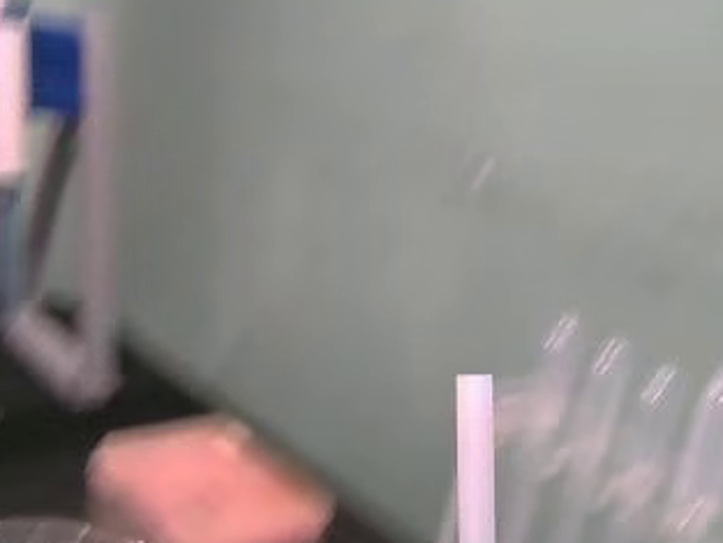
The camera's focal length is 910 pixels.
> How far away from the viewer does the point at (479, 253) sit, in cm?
89.5 cm from the camera.
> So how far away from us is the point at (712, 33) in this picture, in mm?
704 mm or so.
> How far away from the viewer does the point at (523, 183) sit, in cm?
About 85.0 cm.
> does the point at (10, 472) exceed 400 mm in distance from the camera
Yes.
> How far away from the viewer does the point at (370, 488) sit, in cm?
Roughly 103.1 cm.
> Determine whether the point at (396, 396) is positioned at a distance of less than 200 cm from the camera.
Yes.
